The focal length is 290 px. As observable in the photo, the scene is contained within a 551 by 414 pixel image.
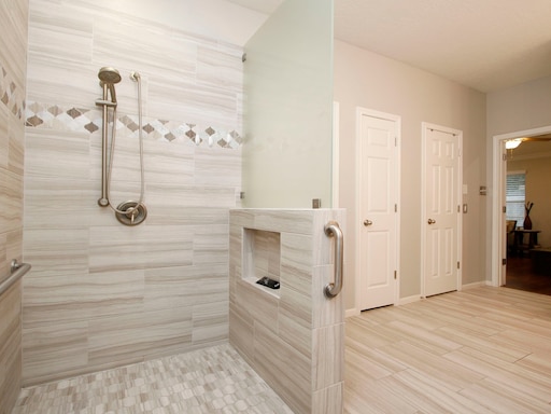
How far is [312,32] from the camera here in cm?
151

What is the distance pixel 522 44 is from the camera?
2.84 meters

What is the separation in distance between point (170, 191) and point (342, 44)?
2245 millimetres

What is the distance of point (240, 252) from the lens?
6.86ft

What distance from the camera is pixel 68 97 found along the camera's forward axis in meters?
1.84

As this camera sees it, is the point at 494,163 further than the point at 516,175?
No

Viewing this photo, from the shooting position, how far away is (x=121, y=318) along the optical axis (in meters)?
1.96

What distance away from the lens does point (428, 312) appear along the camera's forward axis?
2969 mm

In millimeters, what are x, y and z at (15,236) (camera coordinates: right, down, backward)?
(-1349, 155, -1607)

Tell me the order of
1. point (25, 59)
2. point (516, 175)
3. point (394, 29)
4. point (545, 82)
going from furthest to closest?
point (516, 175) → point (545, 82) → point (394, 29) → point (25, 59)

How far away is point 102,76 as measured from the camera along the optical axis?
5.82 feet

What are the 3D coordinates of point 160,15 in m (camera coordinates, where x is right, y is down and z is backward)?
(-0.80, -1.34, -2.11)

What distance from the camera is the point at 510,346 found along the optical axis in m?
2.17

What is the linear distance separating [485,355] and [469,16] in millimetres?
2755

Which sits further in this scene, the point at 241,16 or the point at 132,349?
the point at 241,16

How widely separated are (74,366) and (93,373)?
116mm

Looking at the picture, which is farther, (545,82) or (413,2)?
(545,82)

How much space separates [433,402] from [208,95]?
242cm

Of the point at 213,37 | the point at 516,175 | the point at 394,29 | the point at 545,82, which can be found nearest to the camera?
the point at 213,37

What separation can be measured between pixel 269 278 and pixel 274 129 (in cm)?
95

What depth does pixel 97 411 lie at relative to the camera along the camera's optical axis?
152 centimetres

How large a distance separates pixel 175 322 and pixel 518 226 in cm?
888

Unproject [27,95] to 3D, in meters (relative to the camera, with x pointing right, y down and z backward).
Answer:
(-1.41, -0.64, -1.76)
